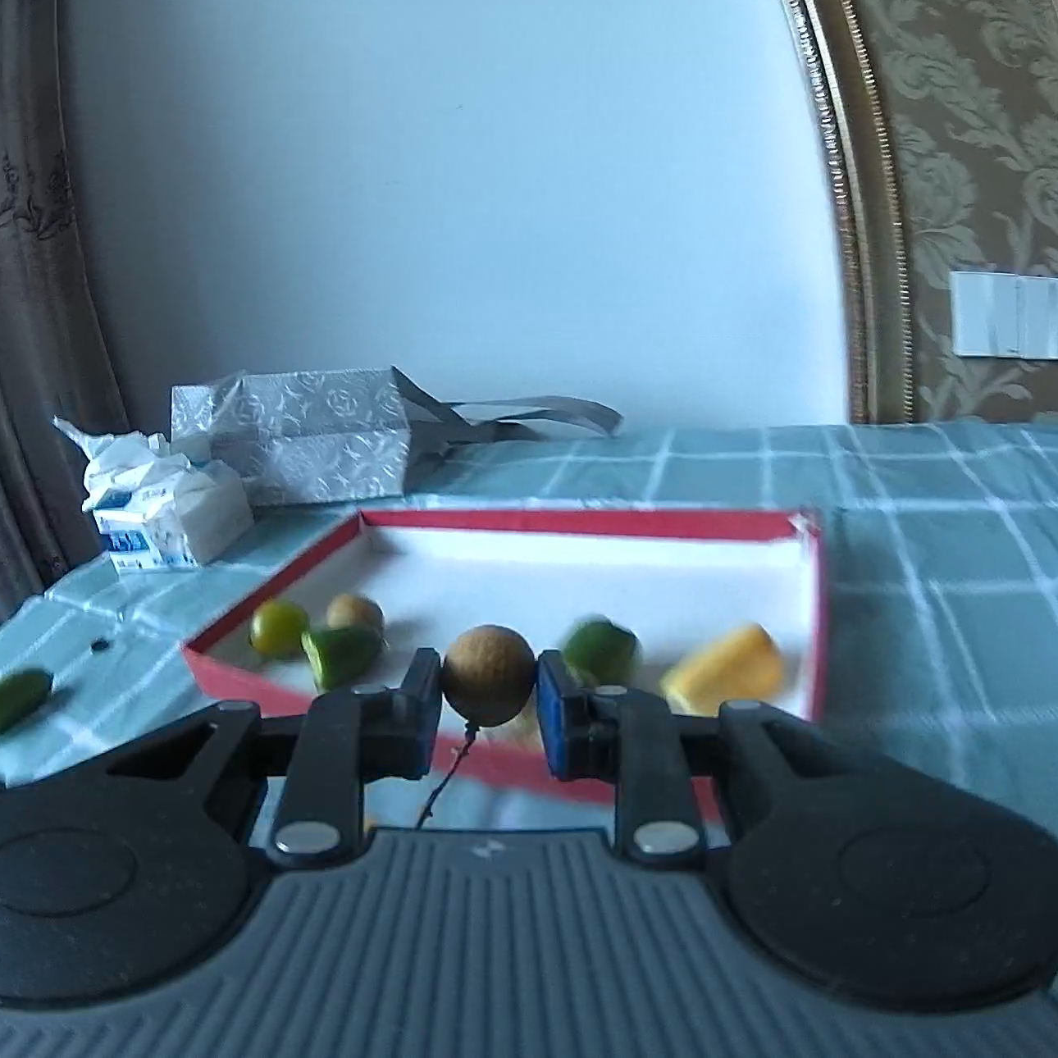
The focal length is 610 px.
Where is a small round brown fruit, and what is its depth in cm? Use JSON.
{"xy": [488, 674], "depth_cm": 12.3}
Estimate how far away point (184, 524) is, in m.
0.483
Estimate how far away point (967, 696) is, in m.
0.200
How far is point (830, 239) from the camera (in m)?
0.559
